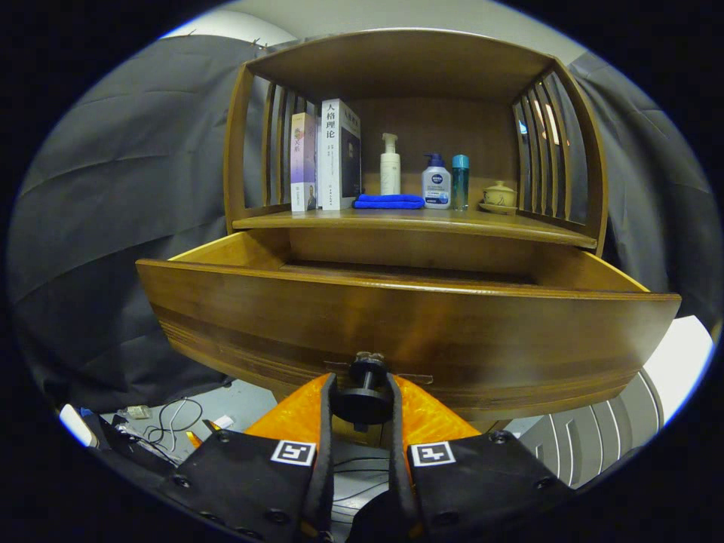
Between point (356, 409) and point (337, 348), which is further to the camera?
point (337, 348)

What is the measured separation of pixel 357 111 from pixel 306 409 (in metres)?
0.726

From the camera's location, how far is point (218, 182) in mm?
758

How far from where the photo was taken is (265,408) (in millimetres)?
817

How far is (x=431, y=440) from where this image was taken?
0.227ft

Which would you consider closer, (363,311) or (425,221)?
(363,311)

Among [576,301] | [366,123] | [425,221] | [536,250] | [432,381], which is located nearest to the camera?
[576,301]

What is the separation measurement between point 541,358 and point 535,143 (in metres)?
0.520

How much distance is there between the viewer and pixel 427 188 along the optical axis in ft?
1.557

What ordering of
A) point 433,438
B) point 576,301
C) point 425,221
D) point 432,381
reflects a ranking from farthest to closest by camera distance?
point 425,221 → point 432,381 → point 576,301 → point 433,438

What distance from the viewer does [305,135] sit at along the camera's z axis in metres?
0.401

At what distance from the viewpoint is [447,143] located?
1.700 ft

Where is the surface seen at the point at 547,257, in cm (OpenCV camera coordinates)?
(30.0, -3.0, 32.0)

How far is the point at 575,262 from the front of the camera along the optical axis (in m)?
0.234

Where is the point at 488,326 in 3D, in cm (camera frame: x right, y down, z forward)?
(7.4, 3.6, 12.8)

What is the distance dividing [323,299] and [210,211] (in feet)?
2.804

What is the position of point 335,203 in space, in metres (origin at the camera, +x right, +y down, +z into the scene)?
(-0.049, -0.143, 0.435)

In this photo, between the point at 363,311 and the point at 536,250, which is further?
the point at 536,250

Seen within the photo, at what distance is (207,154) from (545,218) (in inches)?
42.09

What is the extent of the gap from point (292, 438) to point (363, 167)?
0.651m

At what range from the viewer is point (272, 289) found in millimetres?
153

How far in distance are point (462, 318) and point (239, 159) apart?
16.36 inches

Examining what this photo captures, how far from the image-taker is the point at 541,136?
319 millimetres
